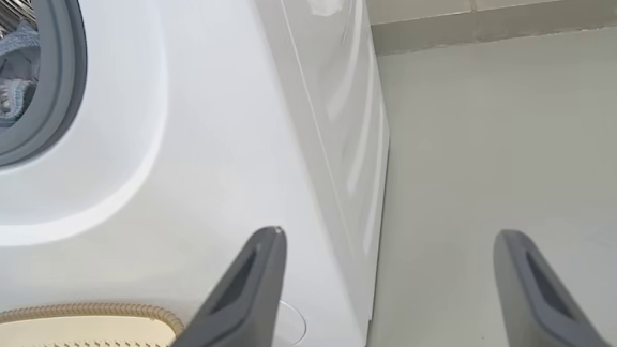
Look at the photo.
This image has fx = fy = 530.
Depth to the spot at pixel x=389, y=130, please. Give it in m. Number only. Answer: 0.857
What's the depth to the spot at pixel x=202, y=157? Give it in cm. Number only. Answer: 40.0
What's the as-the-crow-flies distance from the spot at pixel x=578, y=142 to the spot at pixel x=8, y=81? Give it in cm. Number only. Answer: 68.9
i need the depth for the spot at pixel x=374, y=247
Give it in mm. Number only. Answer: 610
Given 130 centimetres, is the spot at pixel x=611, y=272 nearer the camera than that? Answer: yep
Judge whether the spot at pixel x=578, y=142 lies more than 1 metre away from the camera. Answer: nope
